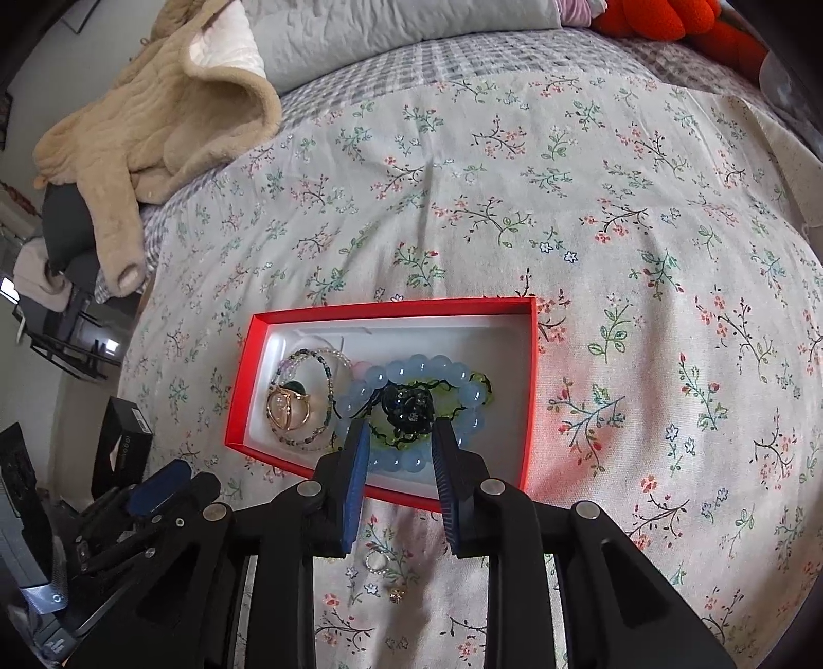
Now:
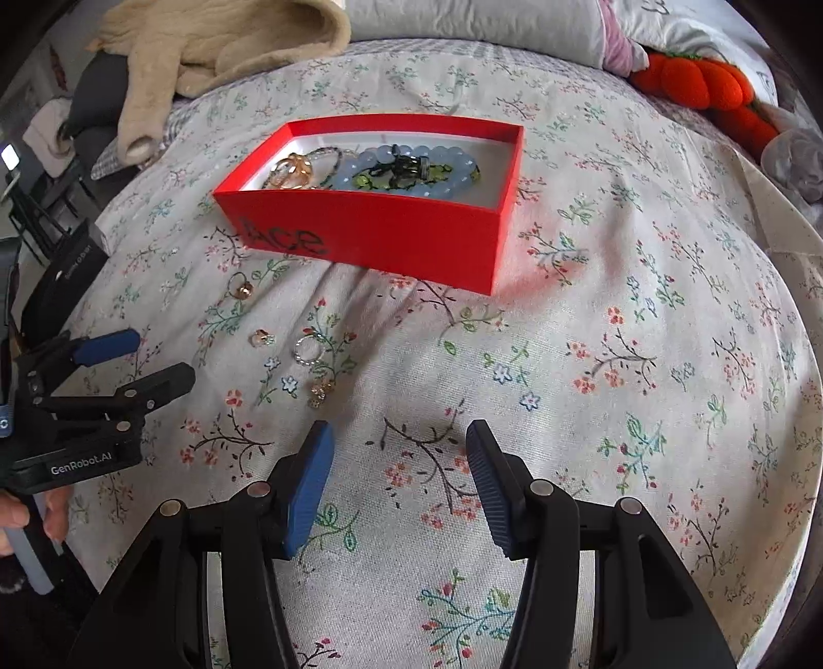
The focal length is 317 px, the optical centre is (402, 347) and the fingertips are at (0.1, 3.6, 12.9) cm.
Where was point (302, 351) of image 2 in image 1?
[372, 563]
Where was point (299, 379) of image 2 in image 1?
[377, 583]
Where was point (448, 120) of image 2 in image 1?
[436, 302]
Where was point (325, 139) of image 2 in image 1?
[304, 331]
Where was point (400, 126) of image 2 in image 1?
[382, 316]
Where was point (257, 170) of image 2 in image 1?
[253, 392]
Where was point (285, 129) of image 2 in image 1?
[257, 321]
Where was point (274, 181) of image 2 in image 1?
[275, 413]
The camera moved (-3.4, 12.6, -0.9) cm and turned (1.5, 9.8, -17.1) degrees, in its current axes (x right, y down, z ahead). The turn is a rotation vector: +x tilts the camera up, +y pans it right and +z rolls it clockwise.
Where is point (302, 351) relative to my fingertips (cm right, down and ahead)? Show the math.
In image 1: (372, 563)
Lens distortion: too large to triangulate
Depth ≈ 16.5 cm
Right of the camera ≈ -5.4 cm
Down from the camera ≈ 0.2 cm
Offset = (right, down, depth) - fingertips = (-5.4, 0.2, 16.5) - (0.1, 3.6, 12.9) = (-5.5, -3.4, 3.6) cm
If I closed now, would that point be between the fingertips? no
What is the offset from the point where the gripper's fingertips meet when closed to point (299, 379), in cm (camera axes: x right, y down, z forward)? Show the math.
In image 1: (377, 583)
Lens distortion: too large to triangulate
Depth ≈ 15.8 cm
Right of the camera ≈ -5.3 cm
Down from the camera ≈ 1.6 cm
Offset = (right, down, depth) - fingertips = (-5.3, 1.6, 15.8) - (0.1, 3.6, 12.9) = (-5.4, -2.0, 2.9) cm
If I closed now, would that point be between the fingertips? no
